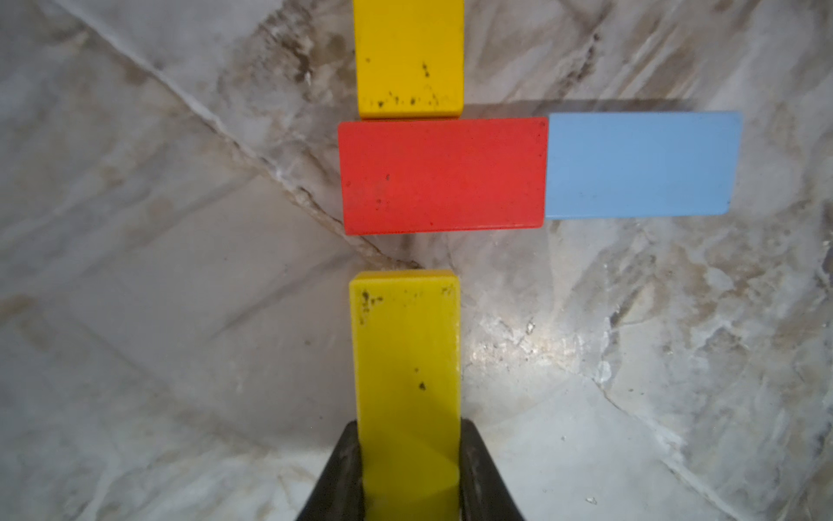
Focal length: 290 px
| the blue block at pixel [641, 165] depth (from camera) | 8.7cm |
| the blue block at pixel [641, 165] real-world length | 6.0cm |
